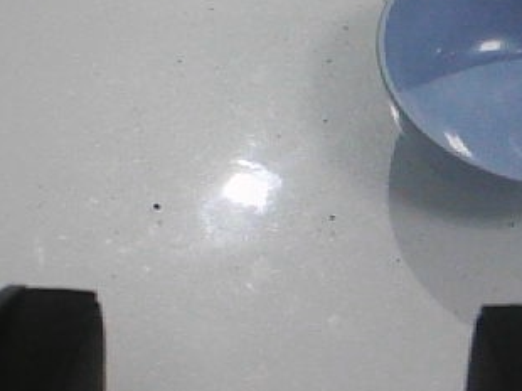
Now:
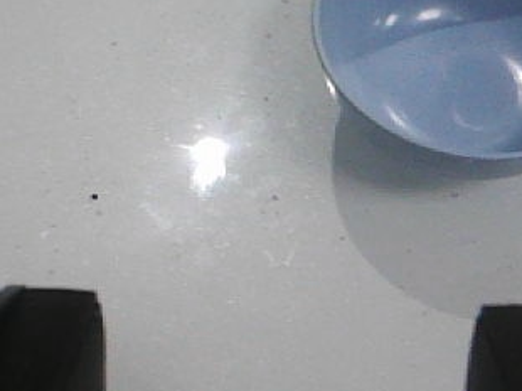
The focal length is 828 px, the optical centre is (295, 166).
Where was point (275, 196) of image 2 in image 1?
[331, 216]
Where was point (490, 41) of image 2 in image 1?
out of view
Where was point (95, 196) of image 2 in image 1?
[156, 206]
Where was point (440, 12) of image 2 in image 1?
[501, 44]
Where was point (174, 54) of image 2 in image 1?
[235, 73]
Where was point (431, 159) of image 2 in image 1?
[494, 184]
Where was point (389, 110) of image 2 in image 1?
[449, 136]
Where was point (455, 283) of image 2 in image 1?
hidden
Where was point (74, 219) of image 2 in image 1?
[134, 228]
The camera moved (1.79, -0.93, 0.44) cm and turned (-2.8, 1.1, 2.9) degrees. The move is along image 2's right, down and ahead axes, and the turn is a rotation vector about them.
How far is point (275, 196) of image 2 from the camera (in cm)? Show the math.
Same point in image 1: (331, 216)
Lens distortion: small
With the camera's turn undone = (331, 216) rotated by (2.8, -1.1, -2.9) degrees = (316, 174)
Disparity in x = 316 − 275 = 41 px
Pixels from centre = 316 − 295 = 21 px
Depth = (focal length × move right − pixels from centre × move ahead) ÷ disparity = (828 × 1.79 − 21 × 0.44) ÷ 41 = (1482.12 − 9.24) ÷ 41 = 1472.88 ÷ 41 = 35.9 cm
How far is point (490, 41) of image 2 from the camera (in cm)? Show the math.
Same point in image 1: out of view, so can't triangulate
Depth by eye ≈ 38.8 cm
